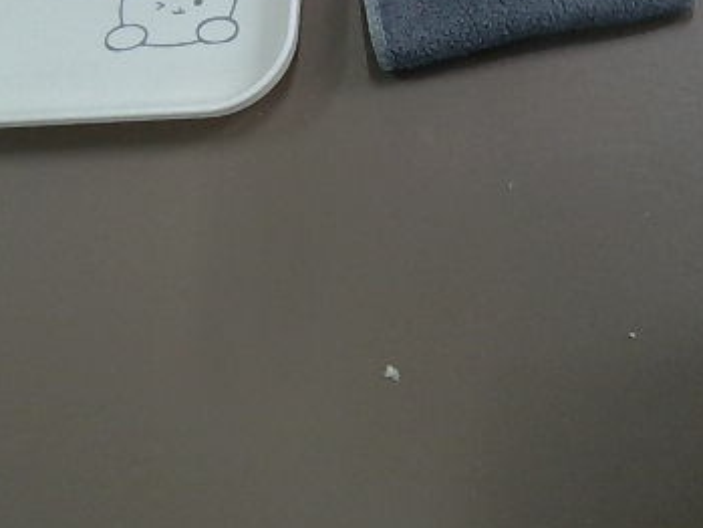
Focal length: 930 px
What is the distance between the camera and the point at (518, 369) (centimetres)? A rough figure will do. 32 cm.
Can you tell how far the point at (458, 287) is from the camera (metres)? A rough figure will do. 0.33 m.
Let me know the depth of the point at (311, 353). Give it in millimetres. 341 mm.
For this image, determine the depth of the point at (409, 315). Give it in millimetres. 333 mm.
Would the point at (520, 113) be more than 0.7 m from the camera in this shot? No.
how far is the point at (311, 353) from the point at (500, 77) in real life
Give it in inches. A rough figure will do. 5 in.
